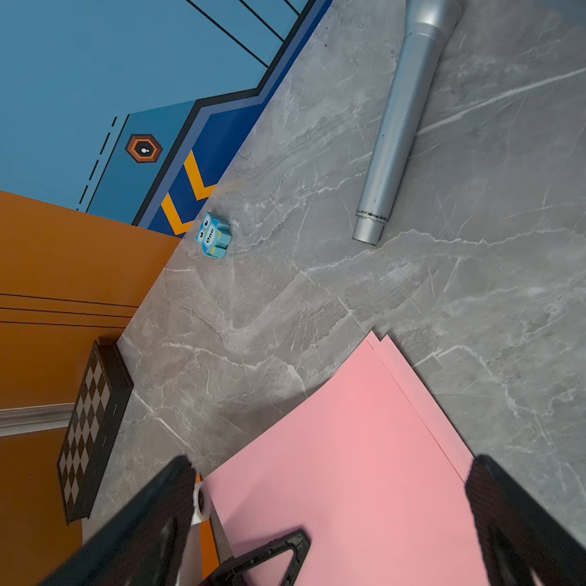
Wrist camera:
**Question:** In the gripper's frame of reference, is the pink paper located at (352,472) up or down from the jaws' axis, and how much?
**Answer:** 19.7 cm down

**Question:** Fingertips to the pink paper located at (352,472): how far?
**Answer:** approximately 24.3 cm

